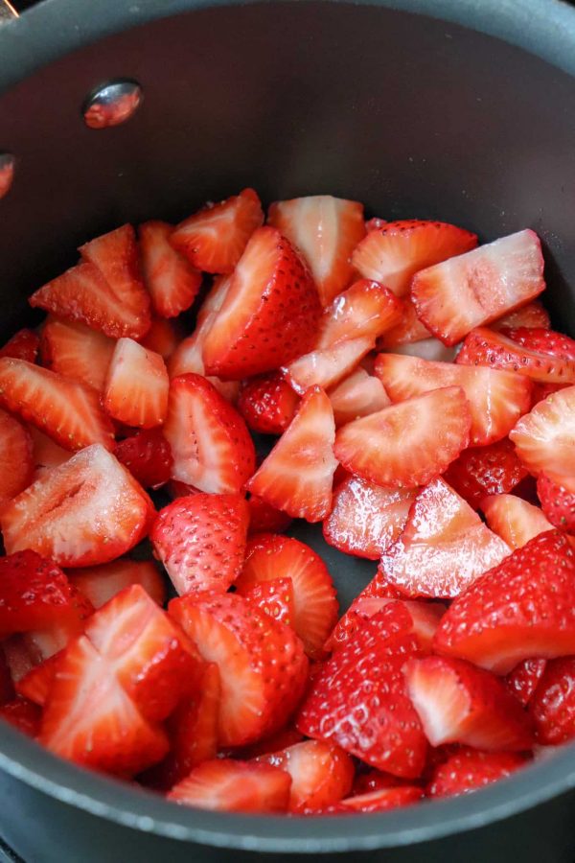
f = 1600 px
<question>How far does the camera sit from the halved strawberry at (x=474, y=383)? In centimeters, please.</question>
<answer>38.8 centimeters</answer>
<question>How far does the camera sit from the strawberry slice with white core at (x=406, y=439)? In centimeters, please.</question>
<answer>38.1 centimeters</answer>
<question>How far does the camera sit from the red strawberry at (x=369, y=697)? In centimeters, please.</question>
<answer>33.5 centimeters</answer>
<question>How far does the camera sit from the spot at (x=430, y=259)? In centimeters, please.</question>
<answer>40.4 centimeters</answer>
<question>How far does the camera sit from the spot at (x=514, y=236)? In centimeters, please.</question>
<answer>39.7 centimeters</answer>
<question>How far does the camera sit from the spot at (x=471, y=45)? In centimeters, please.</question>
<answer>36.1 centimeters</answer>
